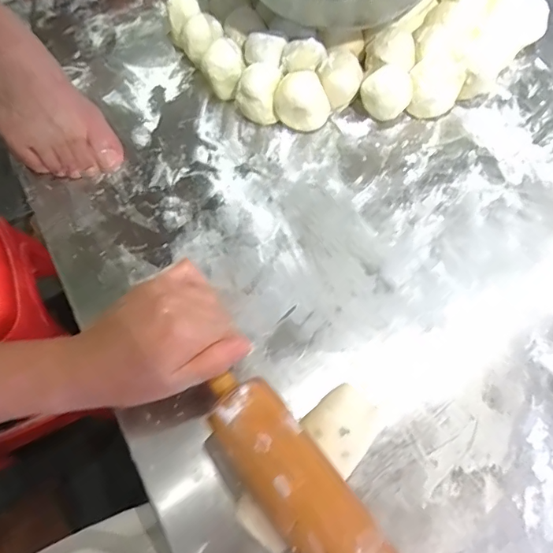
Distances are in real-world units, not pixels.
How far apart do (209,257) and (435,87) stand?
29.6 cm

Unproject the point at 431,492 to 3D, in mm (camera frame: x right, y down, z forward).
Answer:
(117, 163, 360)

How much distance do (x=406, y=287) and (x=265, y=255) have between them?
0.134 meters

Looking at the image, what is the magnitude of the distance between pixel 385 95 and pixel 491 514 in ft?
1.272

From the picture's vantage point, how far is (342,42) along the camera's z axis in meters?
0.542

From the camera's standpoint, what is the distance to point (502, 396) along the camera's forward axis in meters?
0.387

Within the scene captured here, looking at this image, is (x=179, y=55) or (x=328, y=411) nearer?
(x=328, y=411)

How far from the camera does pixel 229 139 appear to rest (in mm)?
523

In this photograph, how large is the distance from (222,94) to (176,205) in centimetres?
14.7

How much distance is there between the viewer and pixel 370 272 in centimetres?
44.1

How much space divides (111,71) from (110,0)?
0.142 meters

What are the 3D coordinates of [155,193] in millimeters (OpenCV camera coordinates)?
(-125, -86, 493)

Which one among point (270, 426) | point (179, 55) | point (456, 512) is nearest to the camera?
point (270, 426)

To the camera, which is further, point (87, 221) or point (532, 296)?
point (87, 221)

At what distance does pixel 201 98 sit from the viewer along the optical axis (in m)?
0.554

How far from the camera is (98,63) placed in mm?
597

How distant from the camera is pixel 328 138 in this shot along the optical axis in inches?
20.37

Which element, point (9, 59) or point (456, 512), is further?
point (9, 59)

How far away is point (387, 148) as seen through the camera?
0.507 metres

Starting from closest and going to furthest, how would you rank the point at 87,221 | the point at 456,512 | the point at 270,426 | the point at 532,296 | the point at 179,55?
the point at 270,426 < the point at 456,512 < the point at 532,296 < the point at 87,221 < the point at 179,55

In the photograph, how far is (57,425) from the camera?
1.026m

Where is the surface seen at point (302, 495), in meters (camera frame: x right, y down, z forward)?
(0.016, 0.137, 0.297)

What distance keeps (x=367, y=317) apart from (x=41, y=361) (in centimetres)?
26.2
